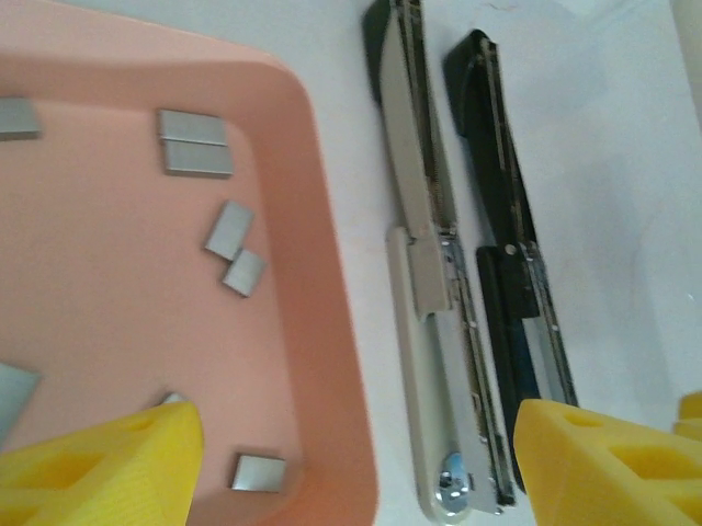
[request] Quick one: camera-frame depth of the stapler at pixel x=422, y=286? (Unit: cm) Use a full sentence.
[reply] Seen from the camera, the stapler at pixel x=422, y=286 lies at a depth of 21.9 cm.
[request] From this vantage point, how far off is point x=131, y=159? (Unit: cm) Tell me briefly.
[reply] The distance from the camera to point x=131, y=159 is 16.4 cm.
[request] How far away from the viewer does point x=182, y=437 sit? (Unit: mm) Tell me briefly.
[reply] In camera coordinates, point x=182, y=437 has a depth of 85 mm.
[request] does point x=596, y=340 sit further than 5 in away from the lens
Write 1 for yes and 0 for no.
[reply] 1
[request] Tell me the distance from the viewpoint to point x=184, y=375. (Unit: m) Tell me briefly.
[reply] Measured from the camera, point x=184, y=375 is 0.160 m away.
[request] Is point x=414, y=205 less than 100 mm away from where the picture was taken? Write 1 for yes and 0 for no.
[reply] 0
